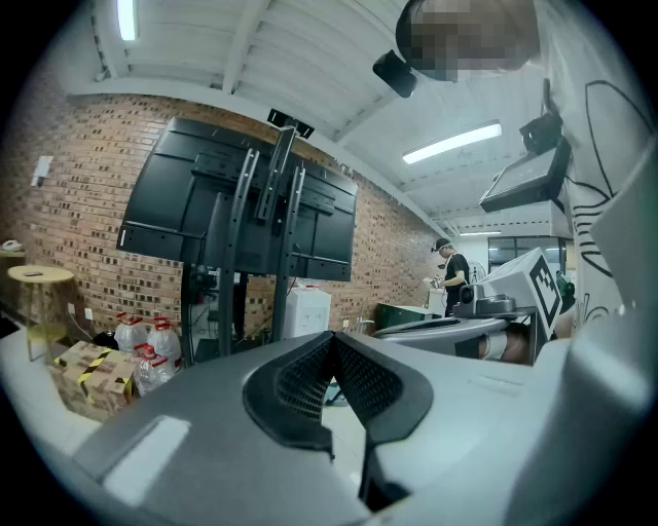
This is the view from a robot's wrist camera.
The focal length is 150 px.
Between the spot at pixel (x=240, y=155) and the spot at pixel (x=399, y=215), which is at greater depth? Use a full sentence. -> When the spot at pixel (x=240, y=155) and the spot at pixel (x=399, y=215) are compared by camera distance, the farther is the spot at pixel (x=399, y=215).
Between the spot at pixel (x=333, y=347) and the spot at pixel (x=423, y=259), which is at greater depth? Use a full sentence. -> When the spot at pixel (x=333, y=347) and the spot at pixel (x=423, y=259) are compared by camera distance, the farther is the spot at pixel (x=423, y=259).
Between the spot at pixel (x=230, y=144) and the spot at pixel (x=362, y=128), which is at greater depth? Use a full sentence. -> When the spot at pixel (x=230, y=144) and the spot at pixel (x=362, y=128) are compared by camera distance, the farther is the spot at pixel (x=362, y=128).
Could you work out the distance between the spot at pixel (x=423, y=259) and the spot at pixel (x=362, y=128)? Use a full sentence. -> The straight-line distance between the spot at pixel (x=423, y=259) and the spot at pixel (x=362, y=128) is 109.6 inches.
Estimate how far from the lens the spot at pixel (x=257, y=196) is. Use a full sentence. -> The camera sees the spot at pixel (x=257, y=196) at a depth of 24.0 inches.
